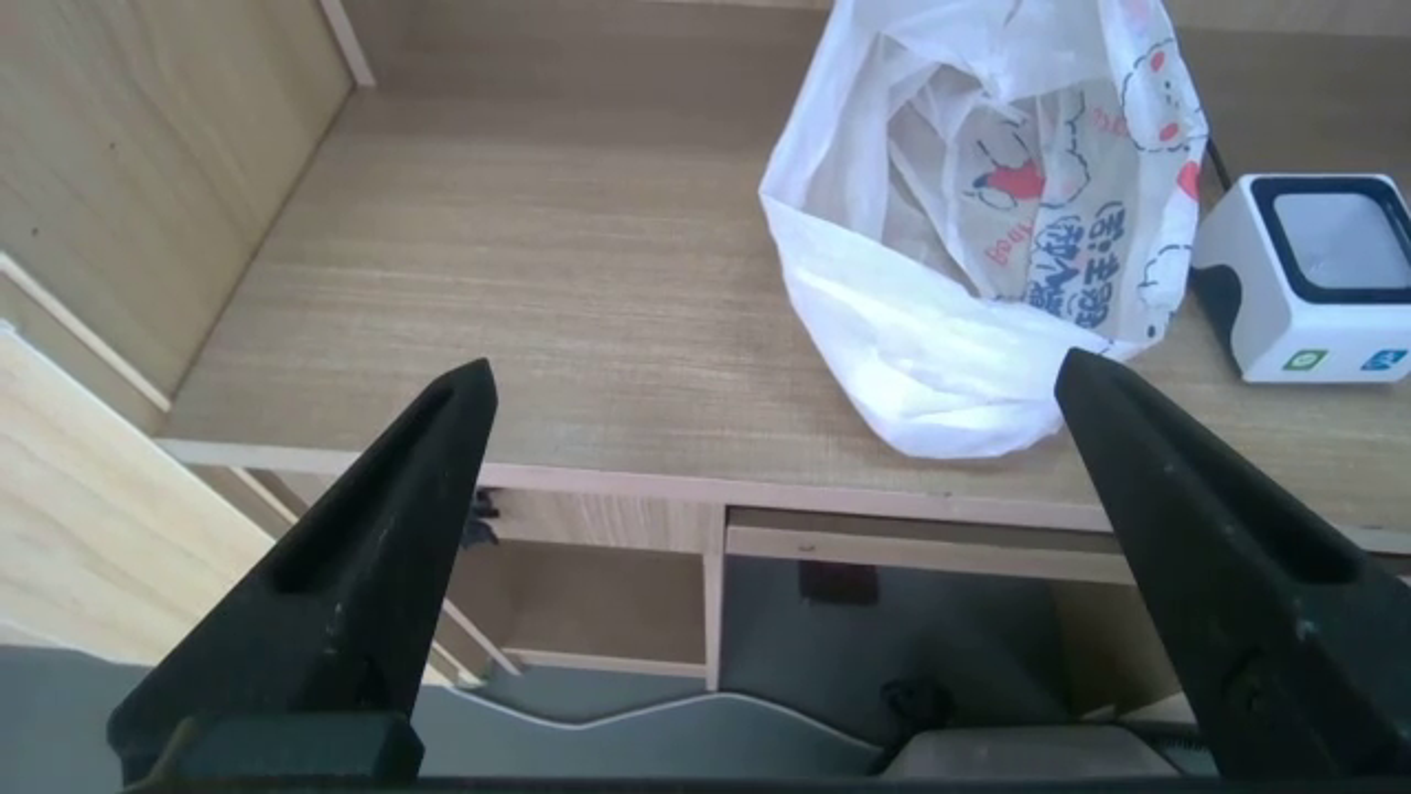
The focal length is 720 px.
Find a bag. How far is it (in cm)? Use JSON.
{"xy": [977, 188], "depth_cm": 50.2}
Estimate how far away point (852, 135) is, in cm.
47.1
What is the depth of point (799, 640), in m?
1.02
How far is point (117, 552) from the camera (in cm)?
56.2
